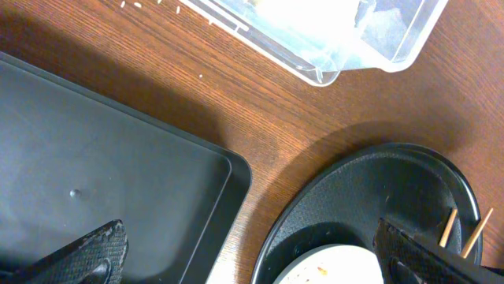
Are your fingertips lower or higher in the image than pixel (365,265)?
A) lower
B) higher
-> B
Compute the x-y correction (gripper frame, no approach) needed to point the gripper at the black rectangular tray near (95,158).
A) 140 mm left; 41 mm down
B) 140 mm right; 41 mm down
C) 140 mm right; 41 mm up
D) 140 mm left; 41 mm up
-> A
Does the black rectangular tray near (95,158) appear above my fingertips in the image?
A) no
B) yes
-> B
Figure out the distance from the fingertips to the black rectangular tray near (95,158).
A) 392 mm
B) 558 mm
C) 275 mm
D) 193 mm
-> D
